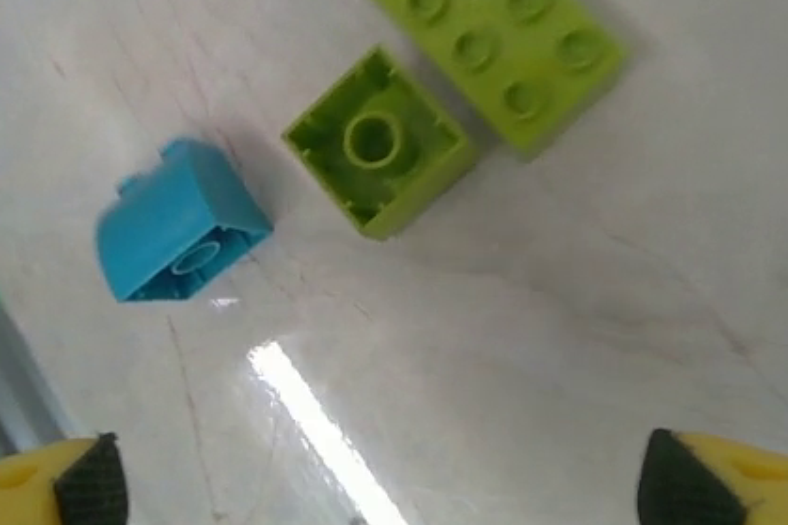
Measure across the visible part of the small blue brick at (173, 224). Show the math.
Actual size ≈ 4.2 cm
Edge pixels: (106, 278), (238, 174)
Apparent size = sqrt((238 - 106)^2 + (278 - 174)^2) = 168 px
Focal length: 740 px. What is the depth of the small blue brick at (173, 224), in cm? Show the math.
Distance from the camera = focal length * actual size / apparent size = 740 * 4.2 / 168 = 18.5 cm
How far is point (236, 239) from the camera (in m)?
0.20
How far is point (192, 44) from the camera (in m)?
0.21
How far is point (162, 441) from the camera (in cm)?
19.7
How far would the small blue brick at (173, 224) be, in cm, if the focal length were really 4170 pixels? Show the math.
Distance from the camera = focal length * actual size / apparent size = 4170 * 4.2 / 168 = 104.2 cm
